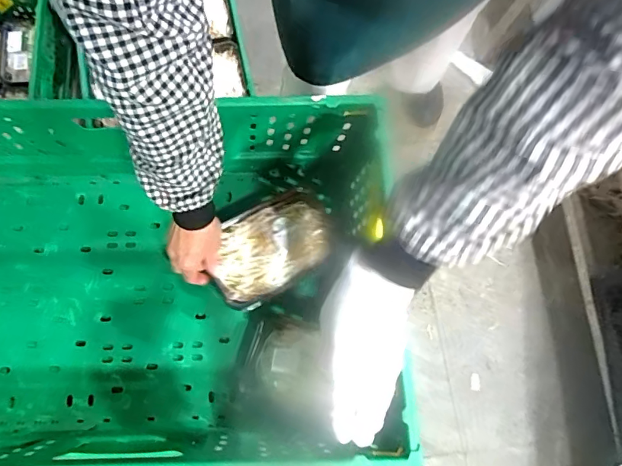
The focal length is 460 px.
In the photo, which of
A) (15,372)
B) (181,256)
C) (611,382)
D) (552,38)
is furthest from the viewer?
(611,382)

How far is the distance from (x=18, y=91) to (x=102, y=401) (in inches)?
37.95

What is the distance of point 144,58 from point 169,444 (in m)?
0.46

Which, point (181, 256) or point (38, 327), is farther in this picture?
point (38, 327)

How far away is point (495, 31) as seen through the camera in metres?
1.39

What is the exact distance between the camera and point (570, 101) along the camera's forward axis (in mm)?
300

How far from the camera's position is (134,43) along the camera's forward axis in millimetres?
333

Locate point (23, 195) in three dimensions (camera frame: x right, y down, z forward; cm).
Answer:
(-46.1, -6.1, 67.2)

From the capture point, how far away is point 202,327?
2.166ft

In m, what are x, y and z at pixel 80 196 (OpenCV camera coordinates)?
(-0.367, -0.058, 0.678)

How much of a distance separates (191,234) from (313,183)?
26.6 centimetres

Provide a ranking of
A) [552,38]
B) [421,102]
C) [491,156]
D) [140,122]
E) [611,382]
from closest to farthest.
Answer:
1. [552,38]
2. [491,156]
3. [140,122]
4. [611,382]
5. [421,102]

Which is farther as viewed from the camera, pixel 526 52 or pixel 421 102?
pixel 421 102

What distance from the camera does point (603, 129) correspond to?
0.30 metres

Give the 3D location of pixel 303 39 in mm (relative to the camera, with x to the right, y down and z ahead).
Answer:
(-15, -278, 668)

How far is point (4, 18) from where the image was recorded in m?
1.16

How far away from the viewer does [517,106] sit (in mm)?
313

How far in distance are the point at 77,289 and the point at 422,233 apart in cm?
52.9

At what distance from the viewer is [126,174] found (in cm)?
69.1

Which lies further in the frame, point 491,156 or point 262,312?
point 262,312

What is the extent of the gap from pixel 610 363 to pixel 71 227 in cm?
109.1

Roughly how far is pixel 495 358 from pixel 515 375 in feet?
0.21

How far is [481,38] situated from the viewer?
1411mm
